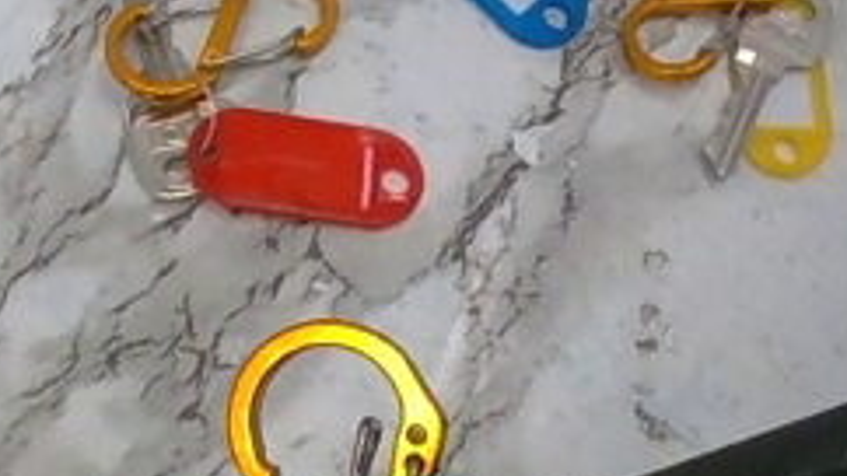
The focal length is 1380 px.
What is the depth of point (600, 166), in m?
0.299
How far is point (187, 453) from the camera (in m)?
0.265
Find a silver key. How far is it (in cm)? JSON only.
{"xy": [778, 43], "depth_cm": 31.2}
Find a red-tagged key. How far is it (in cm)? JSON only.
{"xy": [257, 159], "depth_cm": 27.9}
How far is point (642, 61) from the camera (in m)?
0.302
